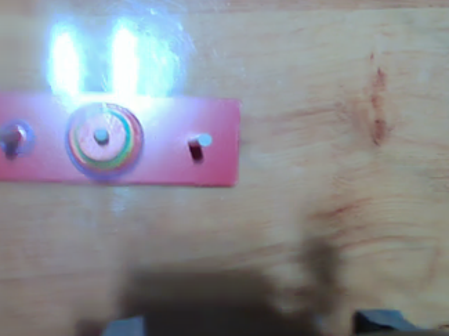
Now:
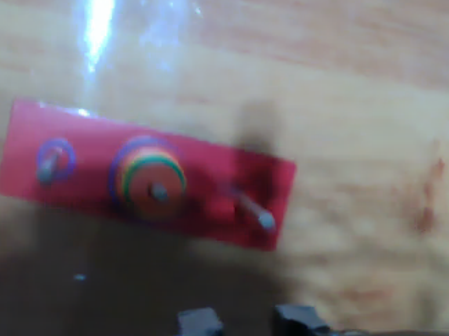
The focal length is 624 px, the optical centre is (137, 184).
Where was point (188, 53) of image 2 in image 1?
[119, 21]
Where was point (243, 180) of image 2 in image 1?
[192, 124]
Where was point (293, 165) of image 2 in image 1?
[237, 102]
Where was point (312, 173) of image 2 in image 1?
[258, 107]
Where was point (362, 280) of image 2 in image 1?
[332, 200]
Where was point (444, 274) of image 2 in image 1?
[411, 180]
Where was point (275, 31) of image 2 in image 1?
out of view
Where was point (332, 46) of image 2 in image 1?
out of view
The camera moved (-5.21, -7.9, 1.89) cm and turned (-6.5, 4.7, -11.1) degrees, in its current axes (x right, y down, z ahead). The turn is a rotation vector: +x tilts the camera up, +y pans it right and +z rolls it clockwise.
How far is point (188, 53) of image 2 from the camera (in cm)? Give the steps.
In image 1: (119, 21)
Lens distortion: small
Without the rotation = (119, 21) rotated by (6.5, -4.7, 11.1) degrees = (106, -63)
Shift in y = -63 - 53 = -116 px
Pixels from centre = -63 - 184 = -247 px
Depth = (focal length * move down - pixels from centre * move ahead) / shift = (624 * (-7.9) - (-247) * 1.89) / (-116) = (-4929.6 - (-466.83)) / (-116) = -4462.77 / (-116) = 38.5 cm
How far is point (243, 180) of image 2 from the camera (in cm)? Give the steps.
In image 1: (192, 124)
Lens distortion: small
Without the rotation = (192, 124) rotated by (6.5, -4.7, 11.1) degrees = (159, 59)
Shift in y = 59 - 180 = -121 px
Pixels from centre = 59 - 184 = -125 px
Depth = (focal length * move down - pixels from centre * move ahead) / shift = (624 * (-7.9) - (-125) * 1.89) / (-121) = (-4929.6 - (-236.25)) / (-121) = -4693.35 / (-121) = 38.8 cm
